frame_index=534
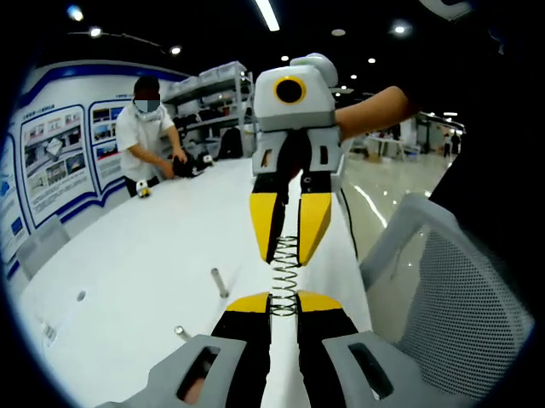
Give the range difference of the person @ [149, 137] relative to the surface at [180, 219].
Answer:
roughly 493 mm
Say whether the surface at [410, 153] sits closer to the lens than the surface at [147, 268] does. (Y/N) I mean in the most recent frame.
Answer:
N
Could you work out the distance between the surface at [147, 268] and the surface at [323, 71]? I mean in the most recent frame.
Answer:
roughly 479 mm
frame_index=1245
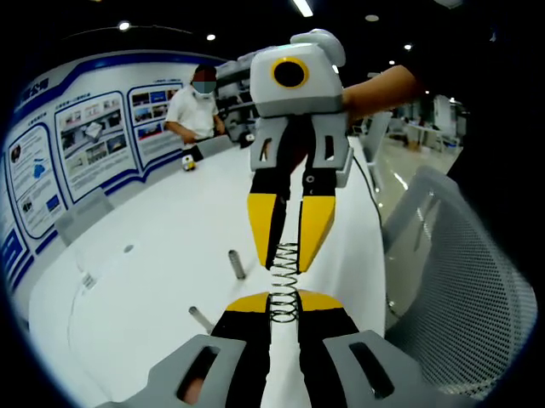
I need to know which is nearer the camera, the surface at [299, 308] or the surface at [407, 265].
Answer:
the surface at [299, 308]
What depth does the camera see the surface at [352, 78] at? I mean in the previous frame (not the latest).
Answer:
roughly 3974 mm
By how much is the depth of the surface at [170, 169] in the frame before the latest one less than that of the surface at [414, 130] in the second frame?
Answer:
2507 mm
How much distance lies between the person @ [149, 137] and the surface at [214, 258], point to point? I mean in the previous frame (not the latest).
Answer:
roughly 1266 mm
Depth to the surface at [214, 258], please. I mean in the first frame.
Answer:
roughly 358 mm
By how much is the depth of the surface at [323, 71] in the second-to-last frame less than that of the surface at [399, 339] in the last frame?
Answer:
34 mm
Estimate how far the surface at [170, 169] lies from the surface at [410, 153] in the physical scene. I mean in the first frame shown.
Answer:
roughly 6138 mm
